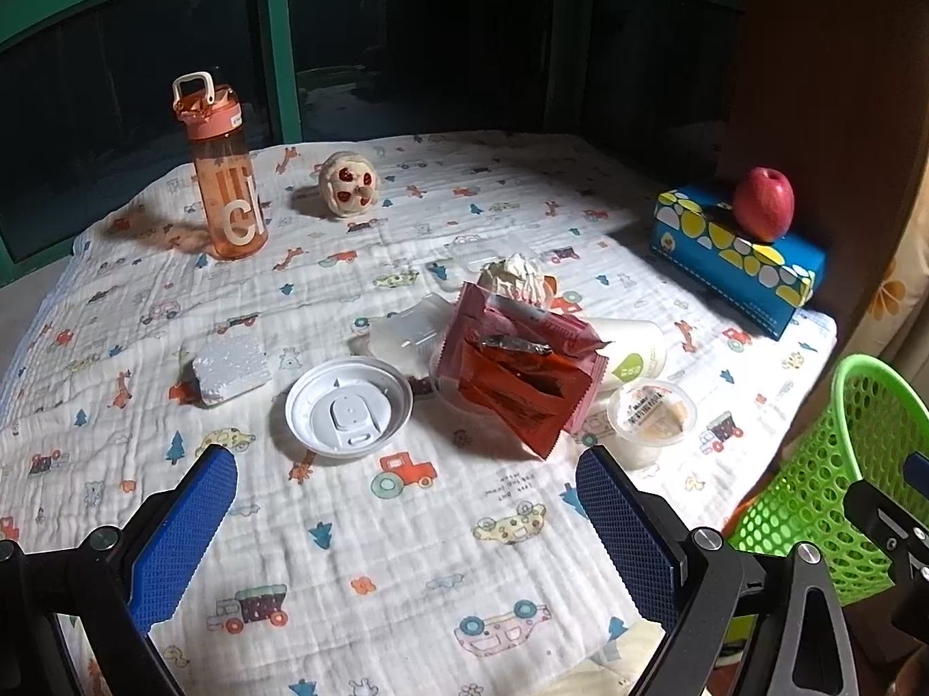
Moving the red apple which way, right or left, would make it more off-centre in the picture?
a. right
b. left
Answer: a
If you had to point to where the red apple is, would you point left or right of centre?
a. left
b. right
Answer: b
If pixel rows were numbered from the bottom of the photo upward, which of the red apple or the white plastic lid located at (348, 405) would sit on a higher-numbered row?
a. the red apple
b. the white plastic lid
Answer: a
